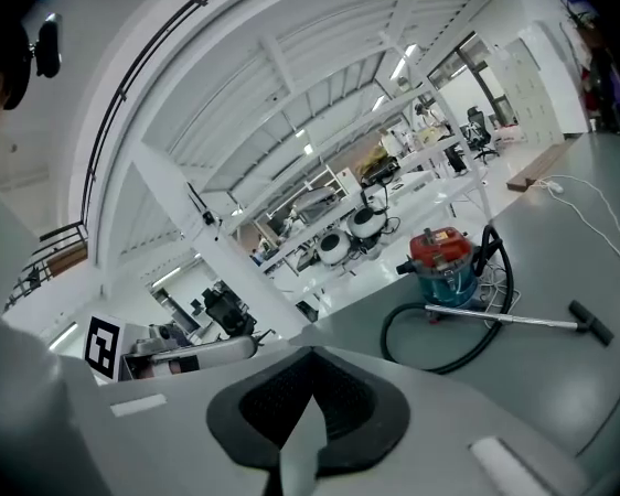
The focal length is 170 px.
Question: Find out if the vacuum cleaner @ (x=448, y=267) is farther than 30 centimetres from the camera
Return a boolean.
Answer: True

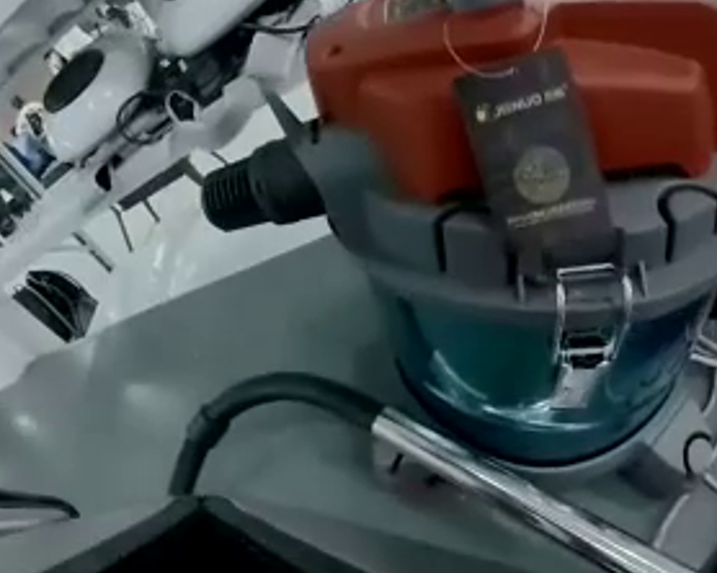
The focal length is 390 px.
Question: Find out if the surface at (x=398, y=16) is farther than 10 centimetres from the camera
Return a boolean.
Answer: True

